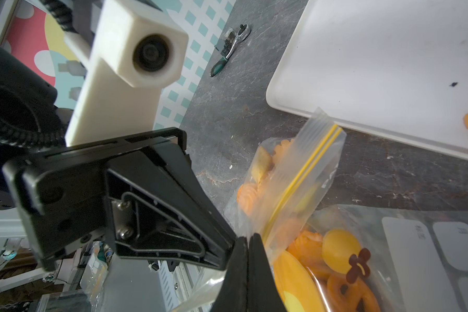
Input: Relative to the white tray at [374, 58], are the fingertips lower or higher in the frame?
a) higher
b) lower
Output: b
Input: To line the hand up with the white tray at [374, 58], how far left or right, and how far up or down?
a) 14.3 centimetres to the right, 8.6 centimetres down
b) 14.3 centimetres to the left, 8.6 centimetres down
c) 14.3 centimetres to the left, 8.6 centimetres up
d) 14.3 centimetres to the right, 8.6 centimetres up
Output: d
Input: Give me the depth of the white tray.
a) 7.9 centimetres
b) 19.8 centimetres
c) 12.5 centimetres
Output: b
